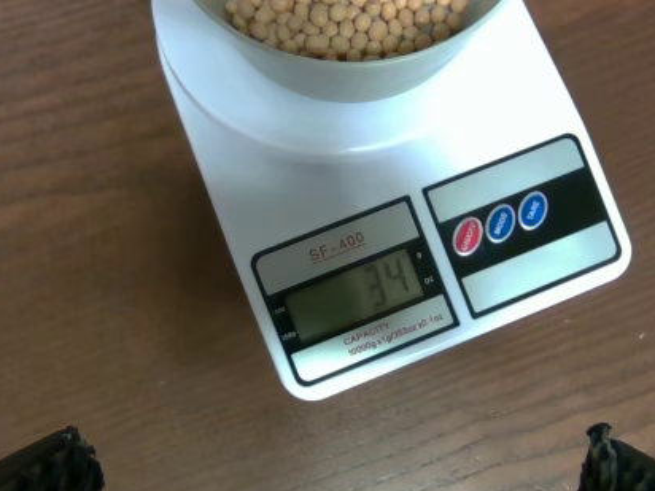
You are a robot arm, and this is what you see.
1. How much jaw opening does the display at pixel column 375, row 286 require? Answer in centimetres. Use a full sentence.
To grasp the display at pixel column 375, row 286, the gripper must open about 2.0 centimetres.
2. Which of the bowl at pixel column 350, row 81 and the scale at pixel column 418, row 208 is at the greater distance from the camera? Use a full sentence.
Of the bowl at pixel column 350, row 81 and the scale at pixel column 418, row 208, the one farther from the camera is the scale.
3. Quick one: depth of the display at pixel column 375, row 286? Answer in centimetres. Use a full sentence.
Looking through the camera, the display at pixel column 375, row 286 is about 20.2 centimetres away.
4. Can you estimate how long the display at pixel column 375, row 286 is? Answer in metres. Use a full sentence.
The longest side of the display at pixel column 375, row 286 is approximately 0.051 metres.
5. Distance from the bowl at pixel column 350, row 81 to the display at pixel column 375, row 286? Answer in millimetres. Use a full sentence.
Measured in 3D, the distance from the display at pixel column 375, row 286 to the bowl at pixel column 350, row 81 is 77 millimetres.
